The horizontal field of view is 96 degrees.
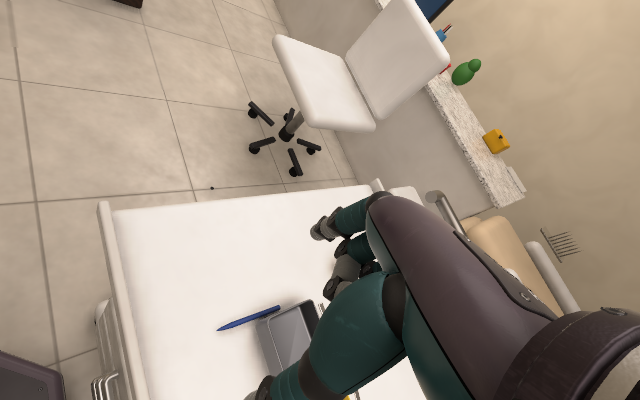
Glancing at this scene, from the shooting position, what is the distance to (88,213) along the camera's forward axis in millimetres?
1203

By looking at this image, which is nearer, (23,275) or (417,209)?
(417,209)

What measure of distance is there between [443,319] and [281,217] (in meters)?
0.619

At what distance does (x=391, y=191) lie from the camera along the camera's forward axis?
1826 millimetres

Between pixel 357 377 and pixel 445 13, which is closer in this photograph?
pixel 357 377

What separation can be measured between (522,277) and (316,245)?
1.245 meters

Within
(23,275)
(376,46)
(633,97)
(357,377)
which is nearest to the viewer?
(357,377)

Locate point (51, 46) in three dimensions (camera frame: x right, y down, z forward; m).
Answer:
(-1.328, -0.759, 1.420)

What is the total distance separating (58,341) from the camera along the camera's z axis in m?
0.986

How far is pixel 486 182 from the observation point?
68.24 inches

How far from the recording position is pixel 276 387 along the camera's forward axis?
12.3cm

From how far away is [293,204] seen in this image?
723mm

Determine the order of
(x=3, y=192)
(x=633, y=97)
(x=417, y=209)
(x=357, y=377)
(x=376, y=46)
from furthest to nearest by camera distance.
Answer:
1. (x=633, y=97)
2. (x=376, y=46)
3. (x=3, y=192)
4. (x=417, y=209)
5. (x=357, y=377)

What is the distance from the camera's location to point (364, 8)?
88.96 inches

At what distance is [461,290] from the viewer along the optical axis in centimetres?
7.8

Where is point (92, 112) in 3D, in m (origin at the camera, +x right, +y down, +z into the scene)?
(-1.107, -0.426, 1.397)

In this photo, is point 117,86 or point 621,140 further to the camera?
point 621,140

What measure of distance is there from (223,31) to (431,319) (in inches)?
107.76

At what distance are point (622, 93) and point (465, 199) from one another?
5.489ft

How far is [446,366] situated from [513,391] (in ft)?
0.047

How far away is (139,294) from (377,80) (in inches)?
66.94

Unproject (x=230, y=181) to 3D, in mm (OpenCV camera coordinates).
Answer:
(-530, -110, 1701)

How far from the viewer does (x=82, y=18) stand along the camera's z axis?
159.2 centimetres
